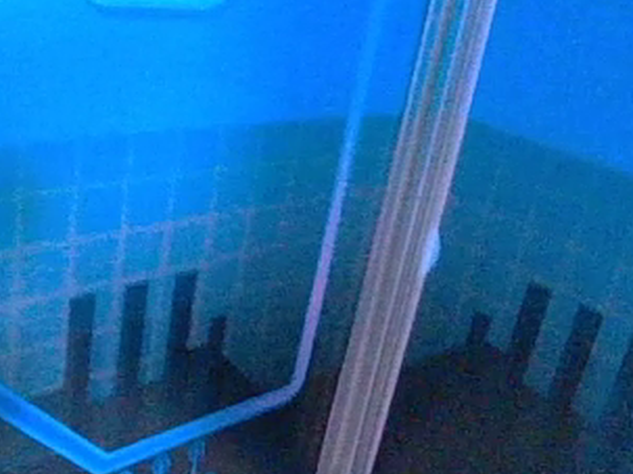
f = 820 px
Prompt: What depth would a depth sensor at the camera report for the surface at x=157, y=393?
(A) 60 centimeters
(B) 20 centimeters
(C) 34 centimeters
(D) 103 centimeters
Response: (A)

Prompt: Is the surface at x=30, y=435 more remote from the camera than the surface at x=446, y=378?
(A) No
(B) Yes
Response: (A)

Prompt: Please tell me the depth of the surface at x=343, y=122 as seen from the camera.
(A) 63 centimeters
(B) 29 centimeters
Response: (A)

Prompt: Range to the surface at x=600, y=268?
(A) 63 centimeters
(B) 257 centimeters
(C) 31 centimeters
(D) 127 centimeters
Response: (A)

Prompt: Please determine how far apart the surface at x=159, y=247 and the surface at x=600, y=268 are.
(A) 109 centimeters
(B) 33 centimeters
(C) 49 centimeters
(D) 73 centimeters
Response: (B)

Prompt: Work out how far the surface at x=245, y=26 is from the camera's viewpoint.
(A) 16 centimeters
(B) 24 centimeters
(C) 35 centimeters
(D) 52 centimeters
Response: (D)

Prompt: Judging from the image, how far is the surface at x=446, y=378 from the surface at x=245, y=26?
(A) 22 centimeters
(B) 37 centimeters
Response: (B)

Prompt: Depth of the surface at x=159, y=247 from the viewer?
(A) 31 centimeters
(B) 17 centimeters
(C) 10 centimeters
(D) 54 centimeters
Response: (D)

